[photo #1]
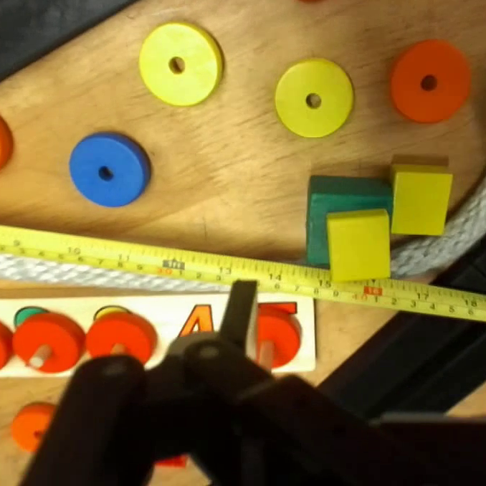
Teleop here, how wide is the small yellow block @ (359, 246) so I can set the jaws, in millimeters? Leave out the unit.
28

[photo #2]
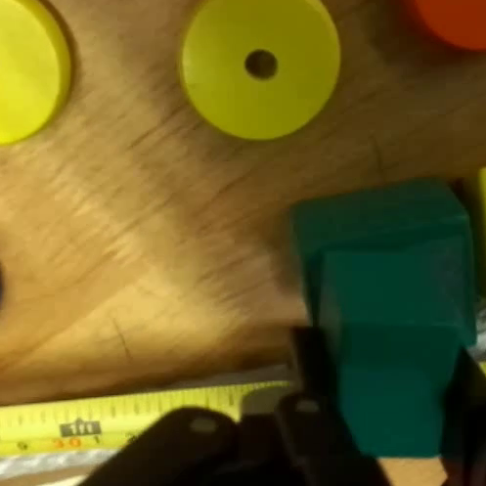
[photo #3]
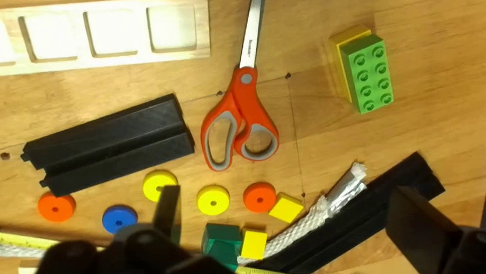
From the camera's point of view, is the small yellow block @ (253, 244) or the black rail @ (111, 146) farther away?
small yellow block

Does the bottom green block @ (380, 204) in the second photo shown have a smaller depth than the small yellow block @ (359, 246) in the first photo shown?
yes

